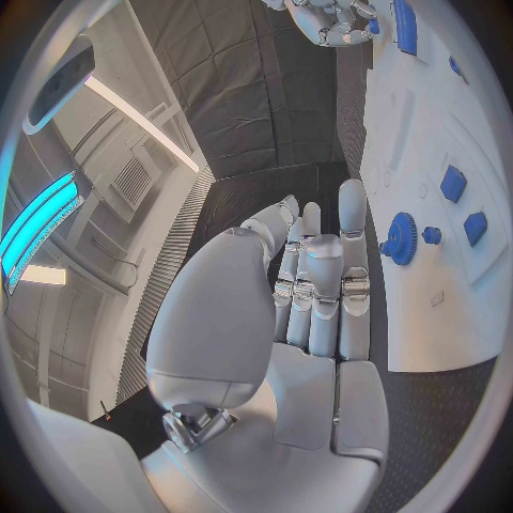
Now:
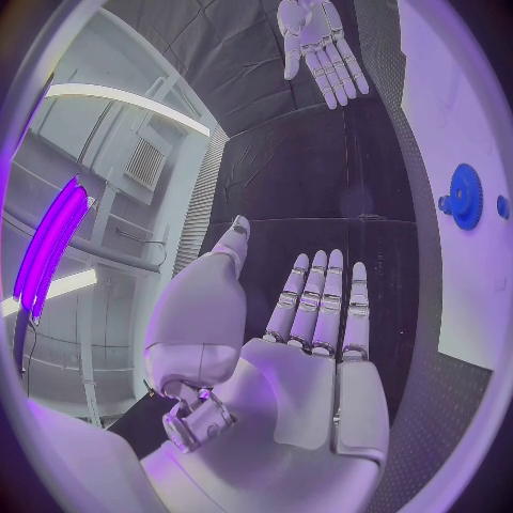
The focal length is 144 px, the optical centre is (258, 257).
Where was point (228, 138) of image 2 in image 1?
[214, 180]
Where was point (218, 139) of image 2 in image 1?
[205, 179]
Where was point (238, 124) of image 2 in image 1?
[226, 170]
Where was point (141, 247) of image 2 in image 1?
[113, 264]
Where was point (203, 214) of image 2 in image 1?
[181, 245]
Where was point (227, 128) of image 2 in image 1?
[215, 171]
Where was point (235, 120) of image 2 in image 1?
[223, 165]
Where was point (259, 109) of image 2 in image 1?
[245, 160]
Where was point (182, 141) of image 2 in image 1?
[171, 171]
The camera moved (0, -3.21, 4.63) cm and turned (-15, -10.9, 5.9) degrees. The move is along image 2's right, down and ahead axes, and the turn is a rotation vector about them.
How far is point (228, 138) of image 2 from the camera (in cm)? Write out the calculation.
Match in image 1: (214, 180)
Lens distortion: too large to triangulate
Depth by eye ≈ 123.6 cm
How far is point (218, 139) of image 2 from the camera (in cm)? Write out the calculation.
Match in image 1: (205, 179)
Lens distortion: too large to triangulate
Depth by eye ≈ 131.4 cm
